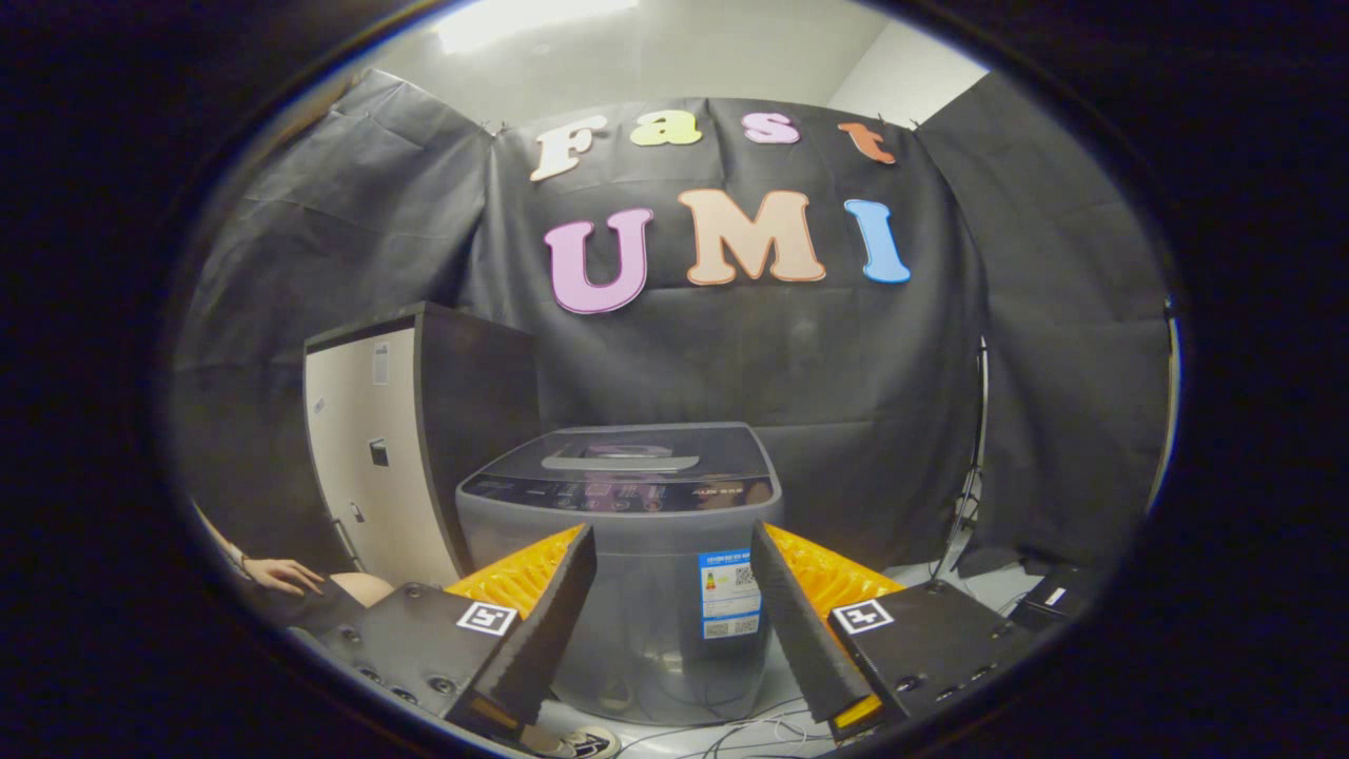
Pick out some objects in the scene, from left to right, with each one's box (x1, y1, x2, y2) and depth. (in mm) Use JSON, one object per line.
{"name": "gray washing machine", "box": [456, 423, 783, 725], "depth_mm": 284}
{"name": "black curtain", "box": [458, 98, 983, 567], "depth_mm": 738}
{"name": "purple letter U", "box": [544, 208, 653, 314], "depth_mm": 795}
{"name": "blue letter I", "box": [844, 199, 911, 284], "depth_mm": 714}

